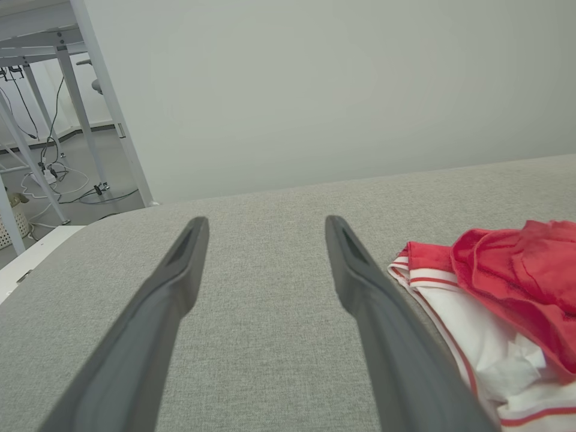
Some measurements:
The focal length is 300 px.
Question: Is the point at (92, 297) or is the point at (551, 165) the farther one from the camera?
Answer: the point at (551, 165)

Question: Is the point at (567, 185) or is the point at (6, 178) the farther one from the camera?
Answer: the point at (6, 178)

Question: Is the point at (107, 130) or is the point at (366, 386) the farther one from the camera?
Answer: the point at (107, 130)

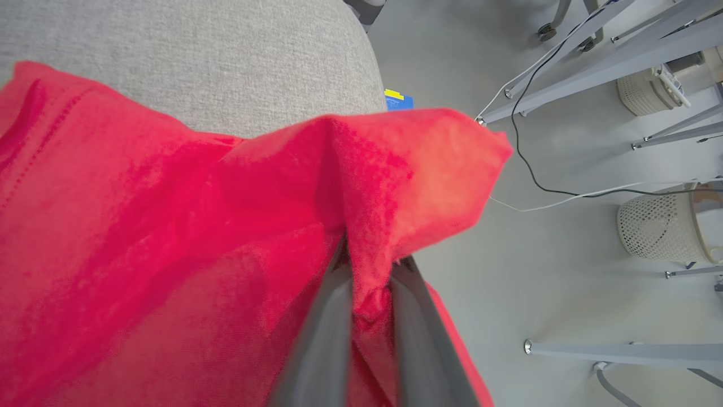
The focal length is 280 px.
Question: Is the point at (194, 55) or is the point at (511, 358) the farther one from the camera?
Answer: the point at (511, 358)

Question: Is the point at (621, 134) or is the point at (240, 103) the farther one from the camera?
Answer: the point at (621, 134)

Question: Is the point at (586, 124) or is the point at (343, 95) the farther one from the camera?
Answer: the point at (586, 124)

